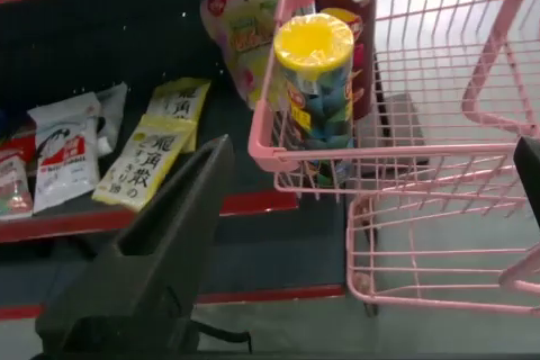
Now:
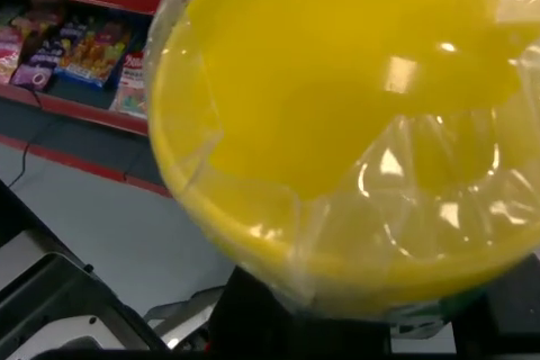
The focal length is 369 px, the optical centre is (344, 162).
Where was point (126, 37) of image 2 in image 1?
out of view
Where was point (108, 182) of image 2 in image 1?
[29, 323]
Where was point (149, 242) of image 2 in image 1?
out of view
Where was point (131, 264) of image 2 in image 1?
out of view
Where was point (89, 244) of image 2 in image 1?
out of view
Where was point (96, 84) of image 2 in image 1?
out of view
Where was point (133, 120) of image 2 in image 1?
[7, 225]
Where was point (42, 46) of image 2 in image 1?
out of view
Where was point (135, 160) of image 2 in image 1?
[54, 282]
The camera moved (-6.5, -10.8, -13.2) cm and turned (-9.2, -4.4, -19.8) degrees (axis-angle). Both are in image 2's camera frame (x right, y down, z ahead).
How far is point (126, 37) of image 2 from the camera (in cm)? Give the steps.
In image 1: out of view, so can't triangulate
Estimated depth ≈ 92.5 cm
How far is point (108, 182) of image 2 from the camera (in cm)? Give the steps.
In image 1: (29, 323)
Lens distortion: small
Corrected for the turn = (29, 323) rotated by (9.2, 4.4, 19.8) degrees = (61, 152)
Disparity in x = 61 - 108 = -47 px
Pixels from centre = 61 - 344 = -283 px
Depth = (focal length · move right - pixels from centre · move ahead) / disparity = (369 · (-6.5) - (-283) · (-13.2)) / (-47) = (-2398.5 - 3735.6) / (-47) = -6134.1 / (-47) = 130.5 cm
